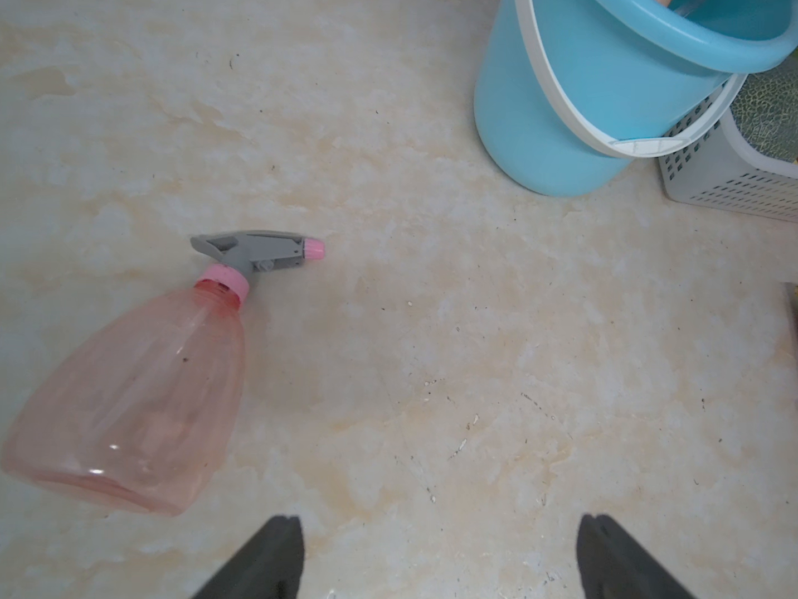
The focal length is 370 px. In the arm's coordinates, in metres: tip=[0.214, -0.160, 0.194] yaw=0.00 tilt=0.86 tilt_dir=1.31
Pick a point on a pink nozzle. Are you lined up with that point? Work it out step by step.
Pink nozzle: pixel (222, 273)
Going straight down, the gripper lands at: (354, 484)
Error right in the image ≈ -0.098 m
Error up in the image ≈ 0.123 m
Image right, in the arm's axes = (cos(yaw), sin(yaw)) = (cos(0.00), sin(0.00)) = (1.000, 0.000)
Image up, in the arm's axes = (-sin(yaw), cos(yaw)) = (0.000, 1.000)
Move = error right · image right + error up · image up = -0.098 · (1.000, 0.000) + 0.123 · (0.000, 1.000) = (-0.098, 0.123) m
Target = tip + move = (0.214, -0.160) + (-0.098, 0.123) = (0.116, -0.037) m
Distance to move = √((-0.098)² + 0.123²) = 0.157 m
Lined up (within 0.02 m)? 0.157 ≥ 0.02, so no
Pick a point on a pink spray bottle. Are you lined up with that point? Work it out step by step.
Pink spray bottle: pixel (121, 431)
Going straight down, the gripper lands at: (354, 484)
Error right in the image ≈ -0.115 m
Error up in the image ≈ 0.026 m
Image right, in the arm's axes = (cos(yaw), sin(yaw)) = (cos(0.00), sin(0.00)) = (1.000, 0.000)
Image up, in the arm's axes = (-sin(yaw), cos(yaw)) = (0.000, 1.000)
Move = error right · image right + error up · image up = -0.115 · (1.000, 0.000) + 0.026 · (0.000, 1.000) = (-0.115, 0.026) m
Target = tip + move = (0.214, -0.160) + (-0.115, 0.026) = (0.099, -0.134) m
Distance to move = √((-0.115)² + 0.026²) = 0.118 m
Lined up (within 0.02 m)? 0.118 ≥ 0.02, so no
